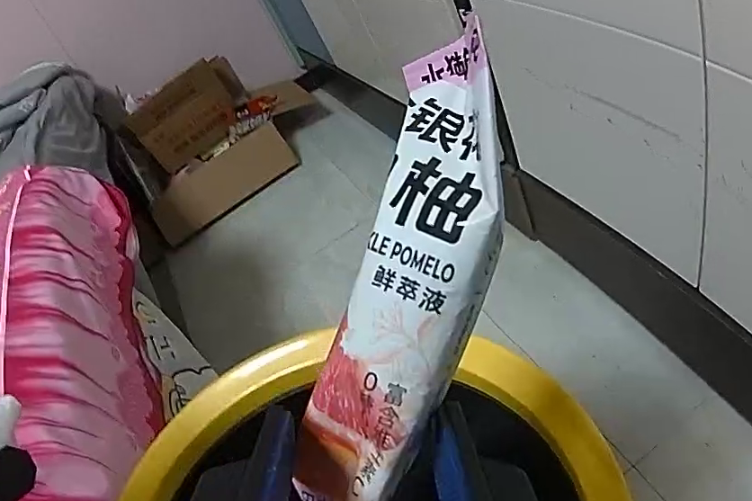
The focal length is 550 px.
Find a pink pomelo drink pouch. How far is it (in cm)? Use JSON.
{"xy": [435, 254], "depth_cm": 10.1}
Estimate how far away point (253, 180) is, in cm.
149.9
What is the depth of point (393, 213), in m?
0.105
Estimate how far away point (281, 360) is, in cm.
31.1
